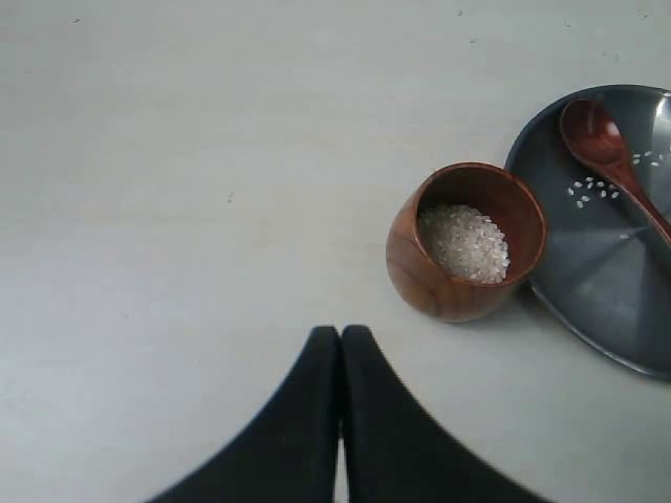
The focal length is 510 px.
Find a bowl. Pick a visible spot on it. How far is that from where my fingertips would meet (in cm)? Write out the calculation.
Where the fingertips would meet: pixel (341, 365), depth ≈ 12.0 cm
Bowl: pixel (490, 189), depth ≈ 27.8 cm
Forward = object depth - fingertip depth = 27.8 - 12.0 = 15.8 cm
Right of the fingertips ≈ 8.2 cm
Down from the fingertips ≈ -5.3 cm
Distance = √(forward² + right² + down²) = √(15.8² + 8.2² + (-5.3)²) = 18.6 cm
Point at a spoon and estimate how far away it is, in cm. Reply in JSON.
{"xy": [590, 133], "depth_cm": 35.9}
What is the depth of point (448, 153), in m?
0.356
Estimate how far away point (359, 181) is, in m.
0.343
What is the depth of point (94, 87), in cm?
35.6
